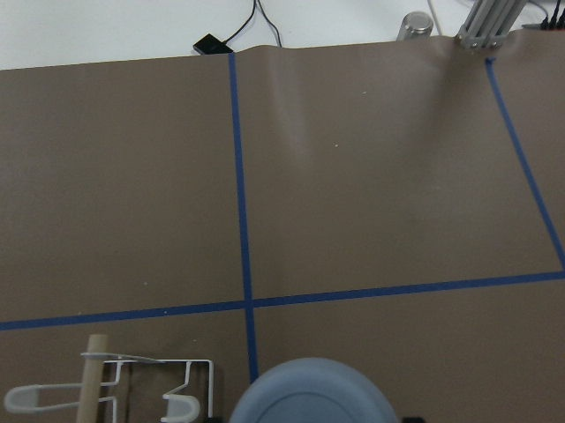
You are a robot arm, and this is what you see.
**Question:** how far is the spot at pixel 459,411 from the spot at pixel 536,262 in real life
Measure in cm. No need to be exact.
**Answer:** approx 21 cm

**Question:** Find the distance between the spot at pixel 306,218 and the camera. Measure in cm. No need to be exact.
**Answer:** The spot at pixel 306,218 sits about 54 cm away.

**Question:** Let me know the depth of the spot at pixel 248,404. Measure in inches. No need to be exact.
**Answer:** Roughly 8 in.

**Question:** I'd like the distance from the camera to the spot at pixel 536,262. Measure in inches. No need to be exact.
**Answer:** About 20 in.

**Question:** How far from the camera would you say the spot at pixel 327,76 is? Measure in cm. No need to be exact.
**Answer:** The spot at pixel 327,76 sits about 62 cm away.

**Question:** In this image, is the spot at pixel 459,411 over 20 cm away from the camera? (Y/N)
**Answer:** Y.

